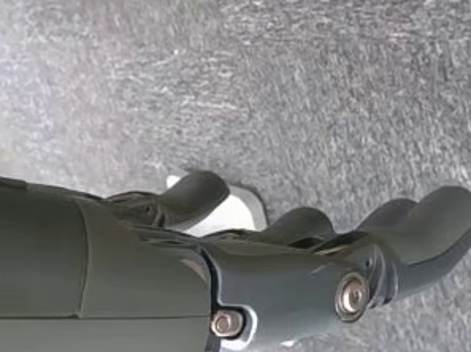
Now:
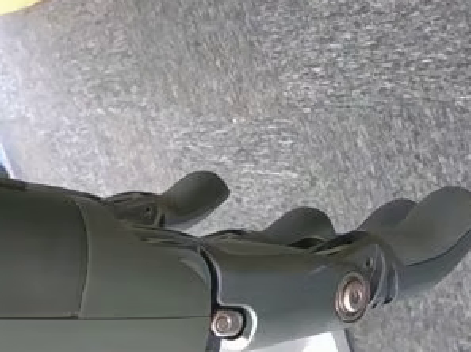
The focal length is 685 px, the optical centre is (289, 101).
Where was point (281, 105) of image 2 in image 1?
[222, 37]
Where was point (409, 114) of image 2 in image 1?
[345, 50]
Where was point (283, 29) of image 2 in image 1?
out of view
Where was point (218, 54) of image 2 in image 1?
out of view
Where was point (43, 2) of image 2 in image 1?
out of view
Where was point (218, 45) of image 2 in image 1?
out of view
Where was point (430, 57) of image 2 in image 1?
out of view
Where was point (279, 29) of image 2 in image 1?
out of view
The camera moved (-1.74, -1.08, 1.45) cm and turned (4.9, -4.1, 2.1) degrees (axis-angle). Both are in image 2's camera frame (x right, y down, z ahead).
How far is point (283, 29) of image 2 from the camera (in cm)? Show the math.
Match in image 1: out of view, so can't triangulate
Estimated depth ≈ 101.3 cm
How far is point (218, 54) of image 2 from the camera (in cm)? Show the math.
Match in image 1: out of view, so can't triangulate
Estimated depth ≈ 118.6 cm
